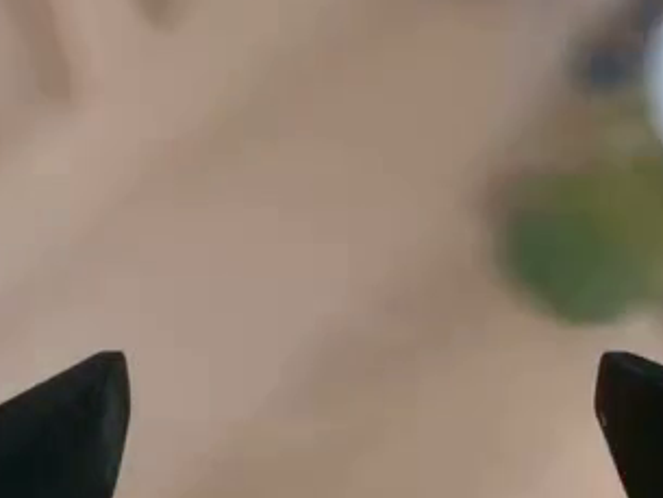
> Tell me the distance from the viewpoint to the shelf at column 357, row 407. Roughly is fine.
about 9 in
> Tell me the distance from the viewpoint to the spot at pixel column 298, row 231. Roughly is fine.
about 9 in
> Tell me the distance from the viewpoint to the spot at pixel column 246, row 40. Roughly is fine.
about 10 in
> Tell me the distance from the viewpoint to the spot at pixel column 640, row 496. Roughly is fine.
about 4 in
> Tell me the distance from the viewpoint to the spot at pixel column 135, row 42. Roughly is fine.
about 16 in
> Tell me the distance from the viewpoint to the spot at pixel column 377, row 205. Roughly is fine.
about 10 in
